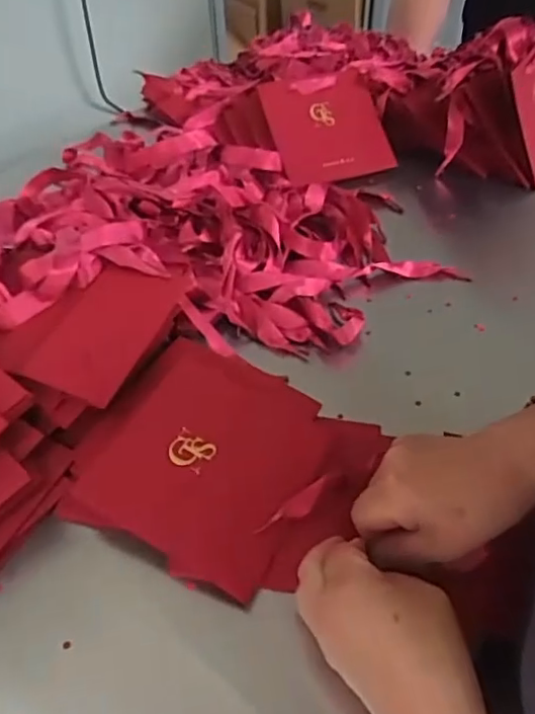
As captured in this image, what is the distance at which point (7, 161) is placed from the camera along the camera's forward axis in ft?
4.52

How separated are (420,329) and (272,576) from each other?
0.48m

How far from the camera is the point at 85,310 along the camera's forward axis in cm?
48.1

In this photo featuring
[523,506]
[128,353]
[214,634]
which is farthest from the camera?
[128,353]

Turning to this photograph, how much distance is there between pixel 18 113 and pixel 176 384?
45.27 inches

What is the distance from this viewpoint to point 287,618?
394 mm

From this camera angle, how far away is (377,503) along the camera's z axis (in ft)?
1.17

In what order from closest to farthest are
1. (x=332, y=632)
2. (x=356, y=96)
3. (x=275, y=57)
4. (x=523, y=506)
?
(x=332, y=632) → (x=523, y=506) → (x=356, y=96) → (x=275, y=57)

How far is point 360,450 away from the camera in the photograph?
444 millimetres

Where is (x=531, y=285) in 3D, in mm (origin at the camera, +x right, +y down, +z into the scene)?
(343, -93, 767)

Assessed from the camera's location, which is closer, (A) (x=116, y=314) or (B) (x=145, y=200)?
(A) (x=116, y=314)

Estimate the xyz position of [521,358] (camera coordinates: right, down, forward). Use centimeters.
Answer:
(33.8, 0.1, 78.6)

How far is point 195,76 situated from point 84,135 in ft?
2.35

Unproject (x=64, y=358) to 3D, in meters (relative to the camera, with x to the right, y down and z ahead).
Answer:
(-0.152, 0.001, 0.447)

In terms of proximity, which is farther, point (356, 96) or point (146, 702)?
point (356, 96)

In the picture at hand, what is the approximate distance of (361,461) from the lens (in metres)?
0.43

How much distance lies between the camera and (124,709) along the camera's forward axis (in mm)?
354

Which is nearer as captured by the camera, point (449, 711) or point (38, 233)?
point (449, 711)

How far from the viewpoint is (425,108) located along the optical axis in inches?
30.25

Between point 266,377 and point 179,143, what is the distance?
0.32 metres

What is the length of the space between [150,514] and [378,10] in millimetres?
2478

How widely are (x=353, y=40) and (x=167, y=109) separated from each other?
0.910 feet

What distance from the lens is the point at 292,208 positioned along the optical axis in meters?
0.63
